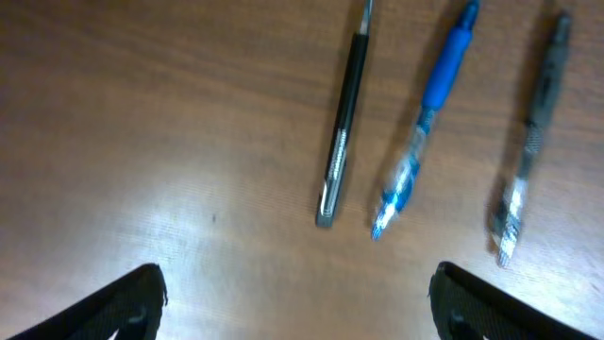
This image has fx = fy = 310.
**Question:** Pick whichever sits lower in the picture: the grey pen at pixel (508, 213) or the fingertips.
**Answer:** The fingertips

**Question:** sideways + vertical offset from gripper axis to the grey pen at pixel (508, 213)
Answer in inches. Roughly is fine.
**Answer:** 5 inches to the right; 1 inch down

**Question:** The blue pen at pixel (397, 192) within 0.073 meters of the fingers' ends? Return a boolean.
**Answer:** False

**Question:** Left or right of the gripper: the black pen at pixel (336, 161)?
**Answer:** Right

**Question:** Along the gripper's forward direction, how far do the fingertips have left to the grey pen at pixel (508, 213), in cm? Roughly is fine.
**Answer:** 8 centimeters

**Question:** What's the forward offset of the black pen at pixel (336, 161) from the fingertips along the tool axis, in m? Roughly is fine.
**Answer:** 0.10 meters

